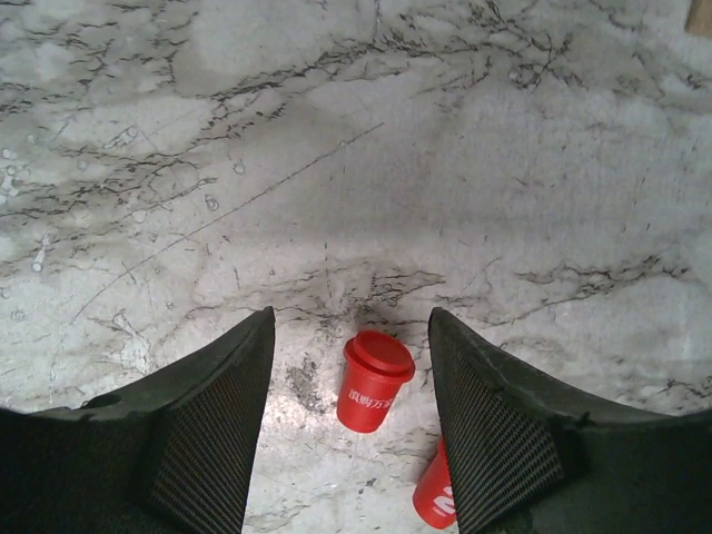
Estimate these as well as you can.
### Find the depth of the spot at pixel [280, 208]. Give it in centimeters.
About 22.1 centimeters.

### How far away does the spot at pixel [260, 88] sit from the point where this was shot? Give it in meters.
About 0.213 meters.

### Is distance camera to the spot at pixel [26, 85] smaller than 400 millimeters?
Yes.

